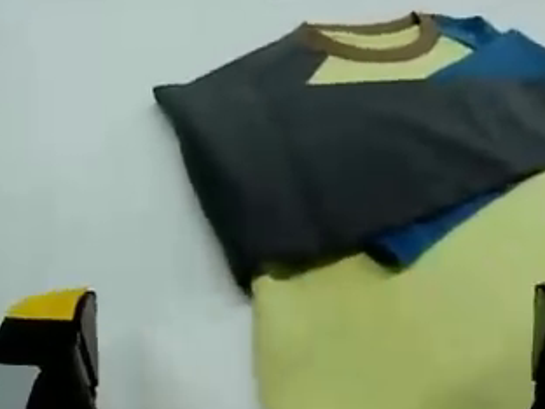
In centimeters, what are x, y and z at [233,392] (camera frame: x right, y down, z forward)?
(-1.7, 7.6, 13.5)

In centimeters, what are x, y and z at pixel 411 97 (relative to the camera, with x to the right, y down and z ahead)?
(9.4, -7.1, 23.1)

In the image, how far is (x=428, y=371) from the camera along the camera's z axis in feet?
0.436

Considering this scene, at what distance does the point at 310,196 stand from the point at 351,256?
0.122 feet

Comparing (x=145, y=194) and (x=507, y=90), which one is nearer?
(x=145, y=194)

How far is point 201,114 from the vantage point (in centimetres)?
22.4

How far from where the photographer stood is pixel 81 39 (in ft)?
0.985

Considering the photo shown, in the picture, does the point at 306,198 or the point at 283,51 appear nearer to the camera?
the point at 306,198

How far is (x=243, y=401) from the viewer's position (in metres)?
0.133

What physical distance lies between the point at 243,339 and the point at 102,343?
2.48 inches

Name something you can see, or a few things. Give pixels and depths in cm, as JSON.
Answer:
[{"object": "blue panel", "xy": [524, 65], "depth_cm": 25.7}, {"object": "white table", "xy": [46, 112], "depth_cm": 23.5}, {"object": "dark grey sleeve panel", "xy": [362, 145], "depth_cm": 20.5}]

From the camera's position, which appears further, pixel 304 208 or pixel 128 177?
pixel 128 177

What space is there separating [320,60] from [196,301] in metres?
0.196

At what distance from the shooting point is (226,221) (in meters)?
0.171

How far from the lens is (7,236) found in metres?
0.173

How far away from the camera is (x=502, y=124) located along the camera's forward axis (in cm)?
21.3

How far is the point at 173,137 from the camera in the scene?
0.219 metres

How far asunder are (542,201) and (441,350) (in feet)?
0.379
